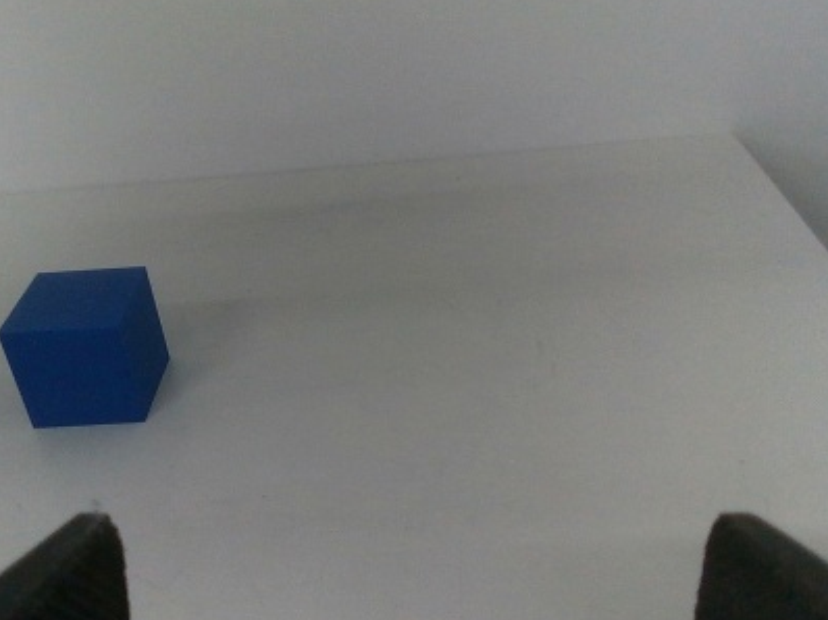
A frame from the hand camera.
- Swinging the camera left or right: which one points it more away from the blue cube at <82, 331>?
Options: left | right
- right
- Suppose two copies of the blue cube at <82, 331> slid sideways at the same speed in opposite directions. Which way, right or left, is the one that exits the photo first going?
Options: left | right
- left
